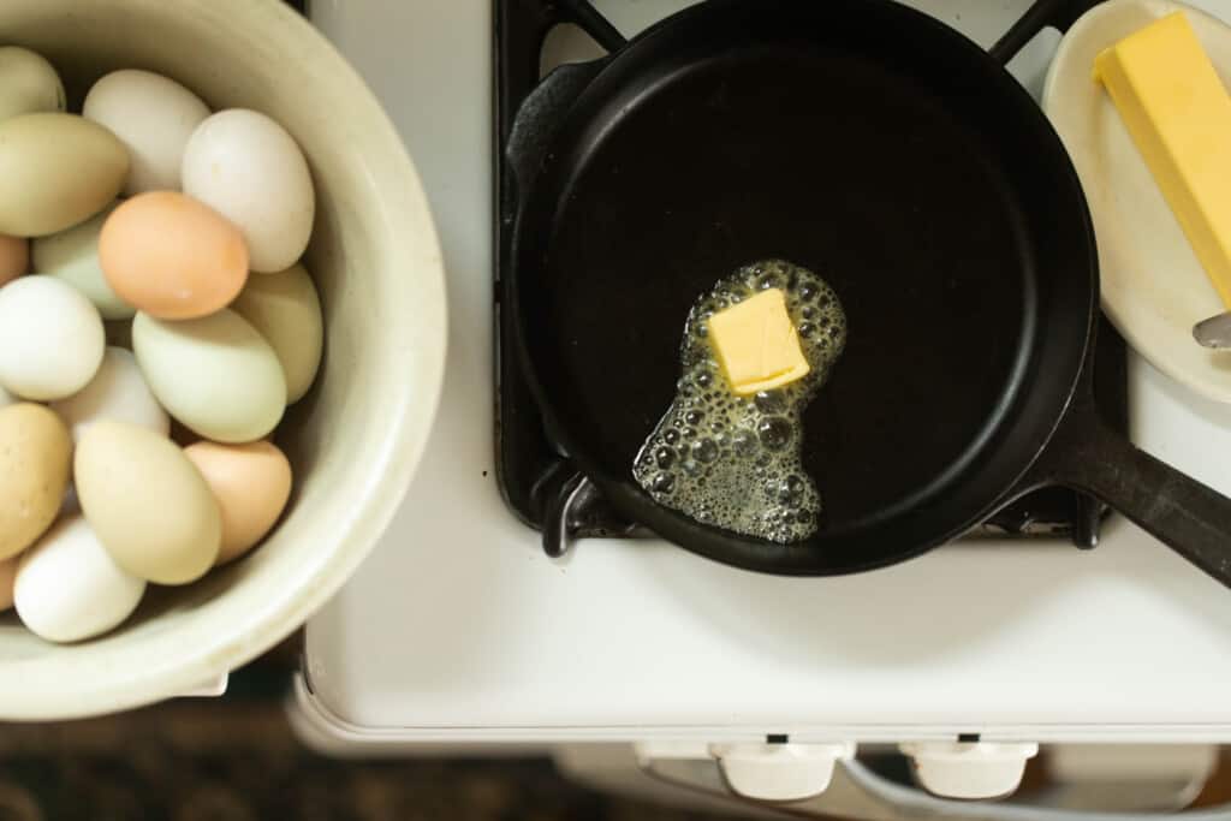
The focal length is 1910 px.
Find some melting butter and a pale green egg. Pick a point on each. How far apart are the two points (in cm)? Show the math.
Melting butter: at (744, 432), depth ~ 72.6 cm
Pale green egg: at (212, 374), depth ~ 62.9 cm
Difference in the image plane ~ 18.2 cm
Depth difference = 72.6 - 62.9 = 9.7 cm
Distance = sqrt(difference in the image plane**2 + depth difference**2) = sqrt(18.2**2 + 9.7**2) = 20.6 cm
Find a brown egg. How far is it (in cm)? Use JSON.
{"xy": [172, 256], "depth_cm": 61.0}
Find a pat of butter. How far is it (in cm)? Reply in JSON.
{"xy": [757, 344], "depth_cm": 70.4}
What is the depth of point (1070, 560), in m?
0.735
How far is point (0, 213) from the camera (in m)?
0.632
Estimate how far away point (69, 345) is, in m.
0.625
